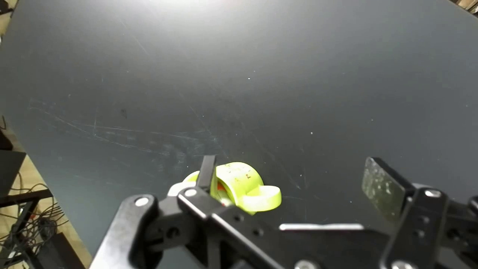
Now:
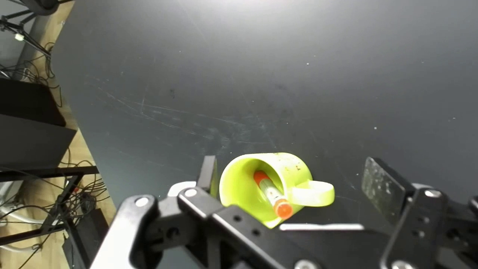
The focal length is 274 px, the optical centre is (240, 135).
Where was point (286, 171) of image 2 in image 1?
[236, 182]
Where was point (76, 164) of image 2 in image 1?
[29, 189]
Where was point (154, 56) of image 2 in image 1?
[102, 77]
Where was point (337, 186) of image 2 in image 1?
[283, 189]
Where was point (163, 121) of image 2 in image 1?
[117, 142]
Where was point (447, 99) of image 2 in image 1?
[366, 103]
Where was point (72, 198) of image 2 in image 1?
[29, 226]
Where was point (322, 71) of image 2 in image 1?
[262, 84]
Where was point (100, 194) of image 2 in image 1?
[60, 217]
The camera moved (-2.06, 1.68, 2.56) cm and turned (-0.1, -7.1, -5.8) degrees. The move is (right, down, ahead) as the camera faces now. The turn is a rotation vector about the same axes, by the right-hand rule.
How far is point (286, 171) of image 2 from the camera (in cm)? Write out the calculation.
Same point in image 1: (236, 182)
Lens distortion: small
With the camera's turn undone = (236, 182) rotated by (0.1, 7.1, 5.8) degrees = (265, 183)
Parallax in x = 265 − 286 = -21 px
Pixels from centre = 265 − 240 = 25 px
Depth = (focal length × move right − pixels from centre × move ahead) ÷ parallax = (274 × (-2.06) − 25 × 2.56) ÷ (-21) = (-564.44 − 64) ÷ (-21) = -628.44 ÷ (-21) = 29.9 cm
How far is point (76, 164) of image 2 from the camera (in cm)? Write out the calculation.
Same point in image 1: (29, 189)
Lens distortion: small
With the camera's turn undone = (29, 189) rotated by (0.1, 7.1, 5.8) degrees = (75, 166)
Parallax in y = 166 − 164 = 2 px, too small to triangulate
Depth by eye ≈ 208.7 cm
